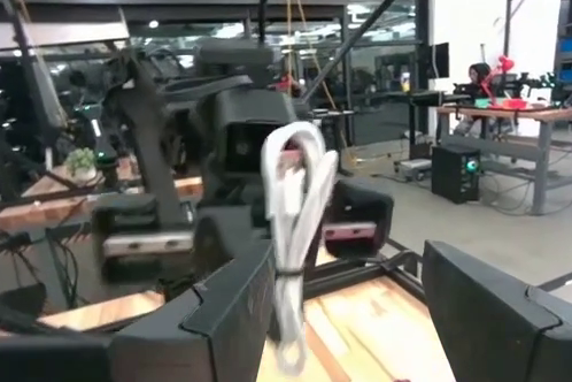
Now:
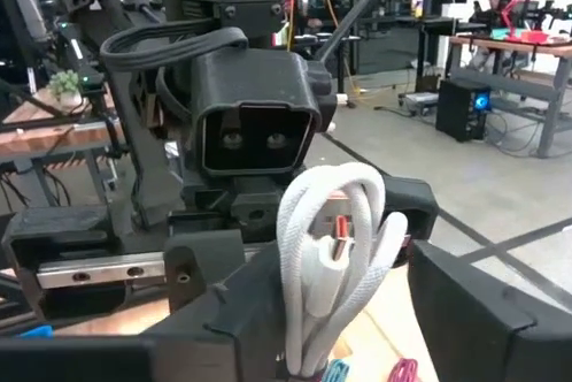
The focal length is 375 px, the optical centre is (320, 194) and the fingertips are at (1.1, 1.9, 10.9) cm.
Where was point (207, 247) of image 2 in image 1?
[225, 218]
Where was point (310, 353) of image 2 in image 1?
[291, 250]
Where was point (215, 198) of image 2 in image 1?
[229, 191]
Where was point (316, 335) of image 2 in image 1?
[292, 233]
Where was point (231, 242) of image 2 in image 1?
[241, 216]
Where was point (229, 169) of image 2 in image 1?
[239, 172]
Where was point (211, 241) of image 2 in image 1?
[228, 214]
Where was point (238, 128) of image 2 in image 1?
[246, 140]
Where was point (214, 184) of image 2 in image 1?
[228, 184]
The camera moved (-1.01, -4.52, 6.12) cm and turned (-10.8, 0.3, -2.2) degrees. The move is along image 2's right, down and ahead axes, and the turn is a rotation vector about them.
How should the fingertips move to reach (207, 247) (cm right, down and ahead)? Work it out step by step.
Same point in image 1: (225, 218)
Lens distortion: small
Corrected for the turn = (225, 218) rotated by (10.8, -0.3, 2.2) degrees = (223, 143)
Parallax in y = 143 - 247 = -104 px
Pixels from centre = 143 - 194 = -51 px
Depth = (focal length * move down - pixels from centre * move ahead) / parallax = (375 * (-4.52) - (-51) * 6.12) / (-104) = (-1695 - (-312.12)) / (-104) = -1382.88 / (-104) = 13.3 cm
Right of the camera = (x - centre x) * depth / focal length = (207 - 320) * 13.3 / 375 = -4.0 cm
Down from the camera = (y - centre y) * depth / focal length = (247 - 194) * 13.3 / 375 = 1.9 cm
Offset = (right, down, depth) - fingertips = (-4.0, 1.9, 13.3) - (1.1, 1.9, 10.9) = (-5.1, 0.0, 2.4) cm
Between the fingers? no
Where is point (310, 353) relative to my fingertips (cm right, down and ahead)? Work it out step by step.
Same point in image 1: (291, 250)
Lens distortion: small
Corrected for the turn = (291, 250) rotated by (10.8, -0.3, 2.2) degrees = (289, 178)
Parallax in y = 178 - 353 = -175 px
Pixels from centre = 178 - 194 = -16 px
Depth = (focal length * move down - pixels from centre * move ahead) / parallax = (375 * (-4.52) - (-16) * 6.12) / (-175) = (-1695 - (-97.92)) / (-175) = -1597.08 / (-175) = 9.1 cm
Right of the camera = (x - centre x) * depth / focal length = (310 - 320) * 9.1 / 375 = -0.2 cm
Down from the camera = (y - centre y) * depth / focal length = (353 - 194) * 9.1 / 375 = 3.9 cm
Offset = (right, down, depth) - fingertips = (-0.2, 3.9, 9.1) - (1.1, 1.9, 10.9) = (-1.3, 2.0, -1.8) cm
Between the fingers? maybe
